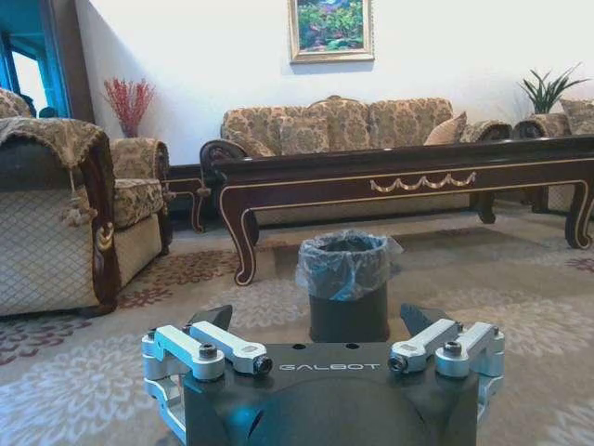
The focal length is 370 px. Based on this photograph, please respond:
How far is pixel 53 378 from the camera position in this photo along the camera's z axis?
2.994 feet

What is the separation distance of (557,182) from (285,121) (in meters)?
2.040

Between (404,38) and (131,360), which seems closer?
(131,360)

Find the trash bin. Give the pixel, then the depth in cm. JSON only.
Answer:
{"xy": [345, 277], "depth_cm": 86.6}

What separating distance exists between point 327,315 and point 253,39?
10.138 feet

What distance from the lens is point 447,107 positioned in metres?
3.259

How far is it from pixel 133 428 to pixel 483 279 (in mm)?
1235

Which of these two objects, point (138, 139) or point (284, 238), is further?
point (284, 238)

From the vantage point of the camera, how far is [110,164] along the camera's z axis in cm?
129.9

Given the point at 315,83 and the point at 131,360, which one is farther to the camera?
the point at 315,83

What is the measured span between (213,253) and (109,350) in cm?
106.3

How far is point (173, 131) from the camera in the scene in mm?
3343

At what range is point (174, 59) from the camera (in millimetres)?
3240

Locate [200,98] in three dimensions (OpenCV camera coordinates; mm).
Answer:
(-892, -1186, 3321)

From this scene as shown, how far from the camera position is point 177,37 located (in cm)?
321.2

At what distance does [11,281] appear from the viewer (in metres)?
1.195

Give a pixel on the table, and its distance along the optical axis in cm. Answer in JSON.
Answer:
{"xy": [399, 171], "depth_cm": 149.4}

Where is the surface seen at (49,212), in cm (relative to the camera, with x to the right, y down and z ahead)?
(-80.3, -5.2, 116.9)

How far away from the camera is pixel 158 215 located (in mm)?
2001
